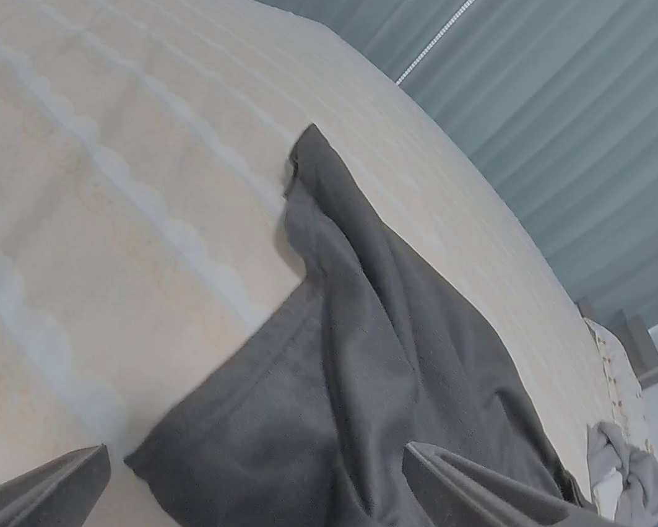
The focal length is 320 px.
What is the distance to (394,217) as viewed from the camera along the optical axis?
11.84 inches

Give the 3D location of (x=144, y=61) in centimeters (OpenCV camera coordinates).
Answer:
(-13.4, -16.4, 20.2)

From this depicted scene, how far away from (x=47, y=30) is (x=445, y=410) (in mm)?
384

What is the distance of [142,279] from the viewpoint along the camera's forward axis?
11.1 cm

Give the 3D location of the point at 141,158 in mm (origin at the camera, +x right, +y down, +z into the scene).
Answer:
(-95, -58, 145)

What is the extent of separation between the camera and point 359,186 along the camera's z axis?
0.291 m

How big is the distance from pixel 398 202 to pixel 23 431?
335 mm

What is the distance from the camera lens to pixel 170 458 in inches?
3.08

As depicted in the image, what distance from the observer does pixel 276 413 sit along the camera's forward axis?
11.5 cm

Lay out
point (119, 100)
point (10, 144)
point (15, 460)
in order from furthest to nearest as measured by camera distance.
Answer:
point (119, 100) > point (10, 144) > point (15, 460)

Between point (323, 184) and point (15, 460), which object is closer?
point (15, 460)

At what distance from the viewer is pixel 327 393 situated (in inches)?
5.29

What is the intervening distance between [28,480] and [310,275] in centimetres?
15.0

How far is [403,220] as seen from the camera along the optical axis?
1.017 ft

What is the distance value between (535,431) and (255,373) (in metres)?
0.258

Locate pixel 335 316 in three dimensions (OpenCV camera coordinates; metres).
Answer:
(0.003, 0.025, 0.155)

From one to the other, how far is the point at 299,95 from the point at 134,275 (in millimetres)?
307

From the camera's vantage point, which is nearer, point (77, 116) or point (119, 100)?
point (77, 116)

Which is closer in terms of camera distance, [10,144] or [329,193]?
[10,144]

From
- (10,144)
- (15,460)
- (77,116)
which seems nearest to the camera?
(15,460)

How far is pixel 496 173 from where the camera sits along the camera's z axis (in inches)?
51.93

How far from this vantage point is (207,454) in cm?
8.7

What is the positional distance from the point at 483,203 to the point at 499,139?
2.459 ft
